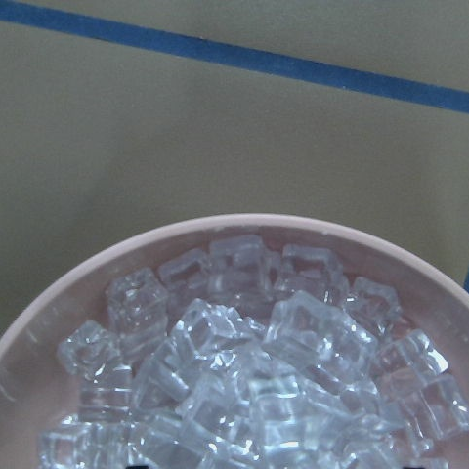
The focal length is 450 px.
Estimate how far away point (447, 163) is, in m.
0.23
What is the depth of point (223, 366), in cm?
18.8
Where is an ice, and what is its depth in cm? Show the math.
Position in the image: (89, 352)
Opposite edges: (68, 372), (112, 333)
Apparent span = sqrt((112 - 68)^2 + (372 - 333)^2) = 59 px
True span: about 2.5 cm
Depth = focal length * true span / apparent span = 450 * 2.5 / 59 = 19.1 cm
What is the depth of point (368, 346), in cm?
18.7
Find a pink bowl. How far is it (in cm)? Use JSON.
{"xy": [21, 393], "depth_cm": 17.1}
